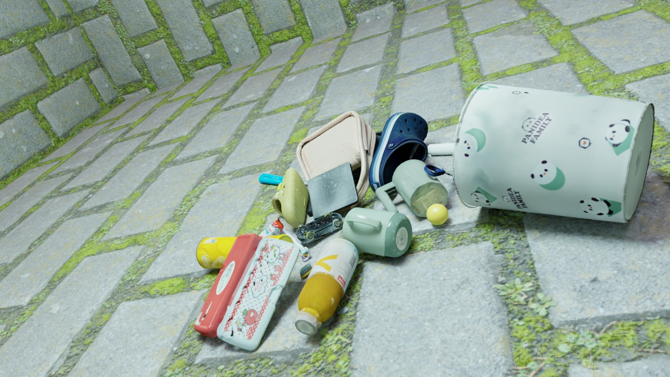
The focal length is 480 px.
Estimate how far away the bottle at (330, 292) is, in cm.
81.7
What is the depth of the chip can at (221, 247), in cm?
99.6
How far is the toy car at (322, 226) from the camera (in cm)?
101.2
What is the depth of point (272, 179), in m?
1.289
